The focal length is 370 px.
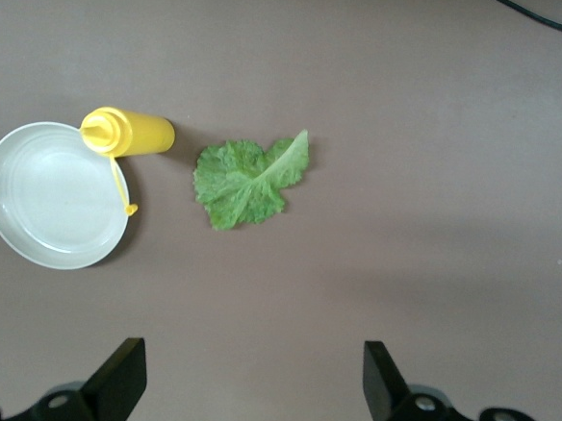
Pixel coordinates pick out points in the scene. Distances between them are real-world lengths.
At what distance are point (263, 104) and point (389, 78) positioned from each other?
0.528ft

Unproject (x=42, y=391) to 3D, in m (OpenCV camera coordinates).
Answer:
(-0.376, 0.287, 0.582)

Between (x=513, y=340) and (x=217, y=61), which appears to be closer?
(x=217, y=61)

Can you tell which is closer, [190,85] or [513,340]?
[190,85]

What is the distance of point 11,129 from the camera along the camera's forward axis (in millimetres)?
506

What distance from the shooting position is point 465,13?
17.45 inches

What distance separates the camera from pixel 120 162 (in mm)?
506

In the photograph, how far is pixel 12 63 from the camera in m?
0.489

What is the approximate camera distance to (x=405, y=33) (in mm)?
451

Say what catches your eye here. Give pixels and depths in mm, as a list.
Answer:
- green lettuce leaf (246, 179): 476 mm

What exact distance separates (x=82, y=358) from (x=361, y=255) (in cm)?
45.0

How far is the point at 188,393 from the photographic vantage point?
0.566 m

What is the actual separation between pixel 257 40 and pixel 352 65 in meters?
0.123

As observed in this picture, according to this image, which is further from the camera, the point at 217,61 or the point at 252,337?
the point at 252,337

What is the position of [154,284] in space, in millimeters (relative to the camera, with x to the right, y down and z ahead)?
(-182, 106, 535)

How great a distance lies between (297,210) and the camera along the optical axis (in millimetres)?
502

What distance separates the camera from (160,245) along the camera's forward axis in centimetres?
52.4

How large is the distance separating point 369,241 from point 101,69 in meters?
0.419
